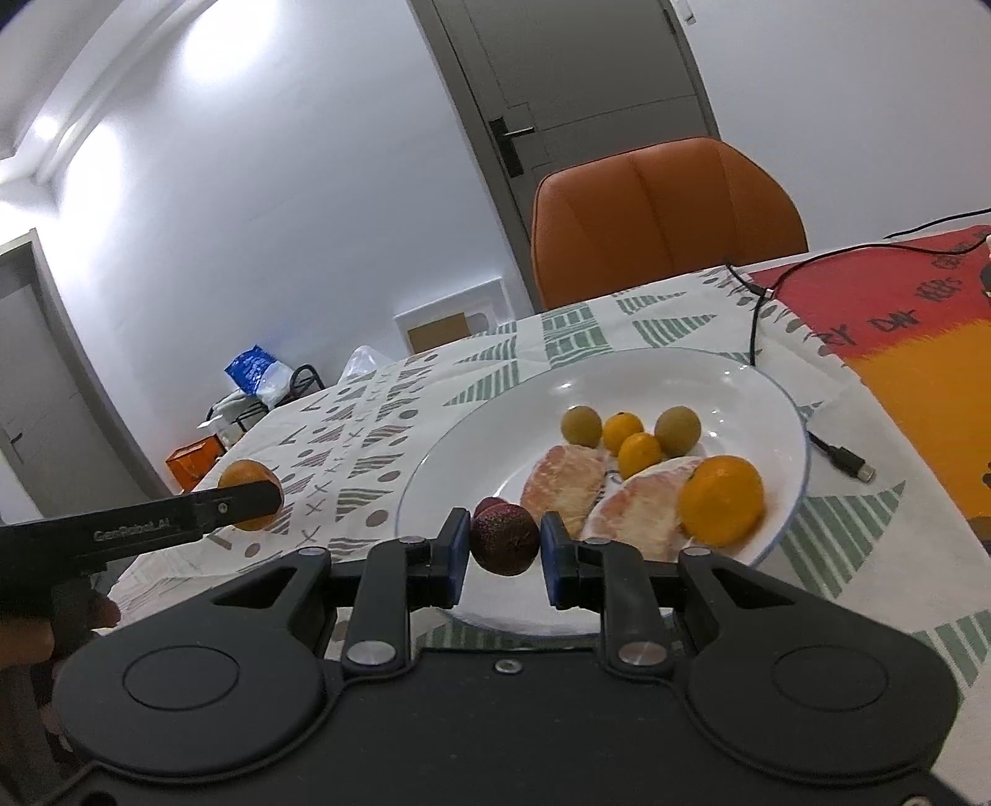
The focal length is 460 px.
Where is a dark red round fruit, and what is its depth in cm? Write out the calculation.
Pixel: (503, 541)
Endpoints: (498, 574), (512, 504)
Size in the image = √((512 − 498)² + (574 − 504)²) = 71 px
Real size ≈ 2.0 cm
Depth = focal length × real size / size in the image = 460 × 2.0 / 71 = 13.0 cm
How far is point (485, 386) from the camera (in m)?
0.412
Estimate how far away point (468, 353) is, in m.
0.508
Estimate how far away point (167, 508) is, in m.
0.146
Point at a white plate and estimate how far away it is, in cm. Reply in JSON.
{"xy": [748, 415], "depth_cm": 21.5}
